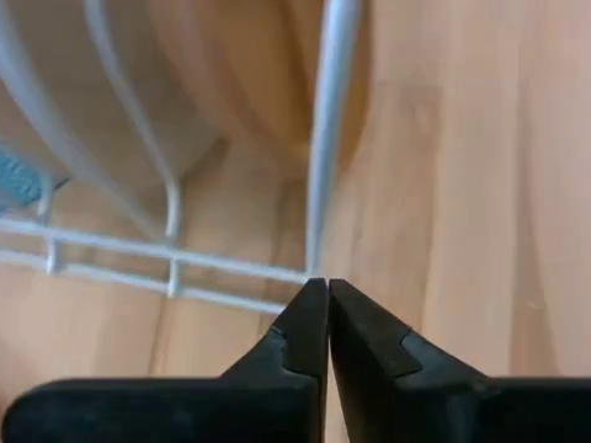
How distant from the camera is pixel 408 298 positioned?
219 millimetres

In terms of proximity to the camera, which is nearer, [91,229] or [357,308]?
[357,308]

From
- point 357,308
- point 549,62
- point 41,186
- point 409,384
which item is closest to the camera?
point 409,384

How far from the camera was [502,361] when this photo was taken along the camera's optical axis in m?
0.21

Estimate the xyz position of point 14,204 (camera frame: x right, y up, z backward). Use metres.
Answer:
(-0.143, 0.008, -0.199)

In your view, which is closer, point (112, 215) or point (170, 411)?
point (170, 411)

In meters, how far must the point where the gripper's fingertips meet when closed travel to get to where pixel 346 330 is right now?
0.03

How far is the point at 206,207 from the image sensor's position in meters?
0.23

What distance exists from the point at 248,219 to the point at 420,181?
10.1 centimetres

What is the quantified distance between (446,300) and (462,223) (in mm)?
45

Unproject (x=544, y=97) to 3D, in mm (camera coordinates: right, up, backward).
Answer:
(148, 74, -237)

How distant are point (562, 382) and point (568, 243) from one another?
22.7cm

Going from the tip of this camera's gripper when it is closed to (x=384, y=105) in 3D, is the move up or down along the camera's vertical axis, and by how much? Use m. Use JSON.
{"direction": "up", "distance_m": 0.089}

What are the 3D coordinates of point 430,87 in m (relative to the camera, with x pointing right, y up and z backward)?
(0.081, 0.080, -0.240)

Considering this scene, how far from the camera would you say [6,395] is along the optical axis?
216 mm

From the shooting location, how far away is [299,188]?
9.09 inches

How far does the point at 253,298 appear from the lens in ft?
0.73

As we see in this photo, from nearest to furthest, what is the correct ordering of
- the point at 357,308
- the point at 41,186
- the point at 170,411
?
the point at 170,411
the point at 357,308
the point at 41,186

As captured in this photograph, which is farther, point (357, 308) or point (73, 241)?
point (73, 241)

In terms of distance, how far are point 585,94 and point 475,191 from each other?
0.299ft

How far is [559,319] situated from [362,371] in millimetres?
196

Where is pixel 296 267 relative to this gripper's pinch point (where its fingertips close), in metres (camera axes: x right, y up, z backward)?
(-0.009, -0.006, -0.114)

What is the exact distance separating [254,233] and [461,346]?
0.422 ft

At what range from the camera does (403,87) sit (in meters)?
0.24

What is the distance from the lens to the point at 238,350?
216mm

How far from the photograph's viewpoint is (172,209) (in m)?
0.23

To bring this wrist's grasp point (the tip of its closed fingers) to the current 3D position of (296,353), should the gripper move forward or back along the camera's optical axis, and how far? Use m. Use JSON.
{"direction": "back", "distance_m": 0.045}
